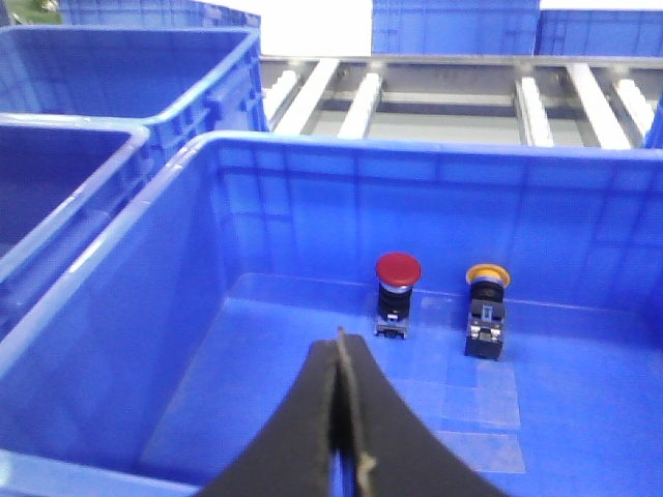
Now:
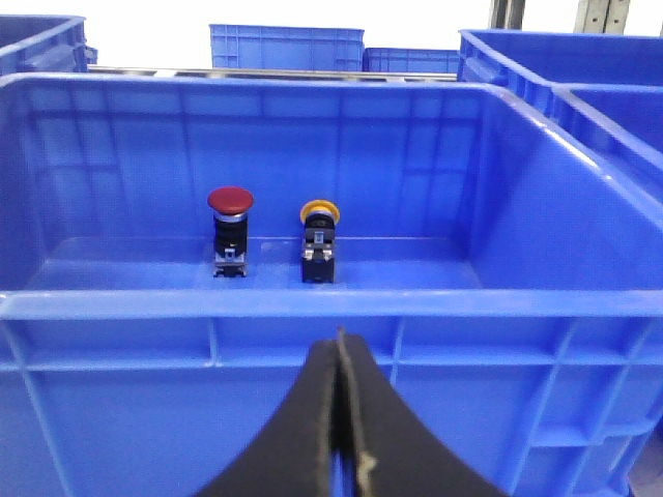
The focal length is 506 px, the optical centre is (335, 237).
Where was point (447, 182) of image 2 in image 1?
[645, 257]
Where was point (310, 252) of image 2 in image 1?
[476, 329]
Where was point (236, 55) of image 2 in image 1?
[397, 30]
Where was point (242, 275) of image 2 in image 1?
[403, 338]
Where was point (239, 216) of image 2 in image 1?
[405, 288]
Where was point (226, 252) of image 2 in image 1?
[388, 317]
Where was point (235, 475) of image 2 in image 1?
on the gripper
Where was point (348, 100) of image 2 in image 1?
[536, 169]
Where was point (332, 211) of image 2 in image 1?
[501, 277]
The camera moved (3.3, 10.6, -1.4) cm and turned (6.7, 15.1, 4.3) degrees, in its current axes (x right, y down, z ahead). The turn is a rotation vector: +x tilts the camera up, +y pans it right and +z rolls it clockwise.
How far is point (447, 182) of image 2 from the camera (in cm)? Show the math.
Same point in image 1: (645, 257)
Lens distortion: small
Corrected for the turn = (645, 257) rotated by (-6.7, -15.1, -4.3) degrees = (488, 295)
Parallax in y = 295 - 182 = 113 px
Pixels from centre = 295 - 237 = 58 px
Depth = (focal length · move down - pixels from centre · move ahead) / parallax = (506 · 10.6 - 58 · (-1.4)) / 113 = (5363.6 - (-81.2)) / 113 = 5444.8 / 113 = 48.2 cm
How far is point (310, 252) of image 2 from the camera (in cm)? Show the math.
Same point in image 1: (476, 329)
Lens distortion: small
Corrected for the turn = (476, 329) rotated by (-6.7, -15.1, -4.3) degrees = (350, 381)
Parallax in y = 381 - 252 = 129 px
Pixels from centre = 381 - 237 = 144 px
Depth = (focal length · move down - pixels from centre · move ahead) / parallax = (506 · 10.6 - 144 · (-1.4)) / 129 = (5363.6 - (-201.6)) / 129 = 5565.2 / 129 = 43.1 cm
